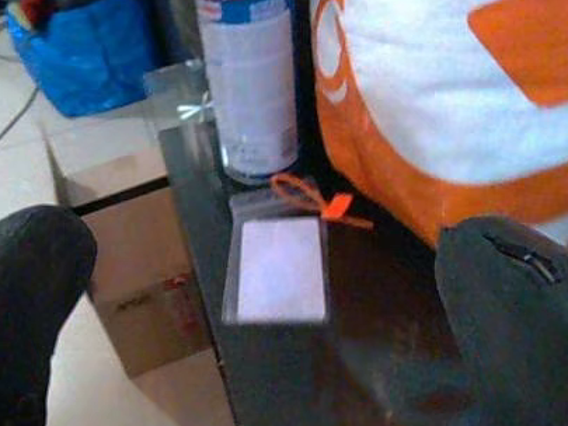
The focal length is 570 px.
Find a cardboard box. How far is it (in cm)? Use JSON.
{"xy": [146, 297], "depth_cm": 83.0}
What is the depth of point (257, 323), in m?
0.327
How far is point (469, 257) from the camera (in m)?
0.088
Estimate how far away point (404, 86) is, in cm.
26.5
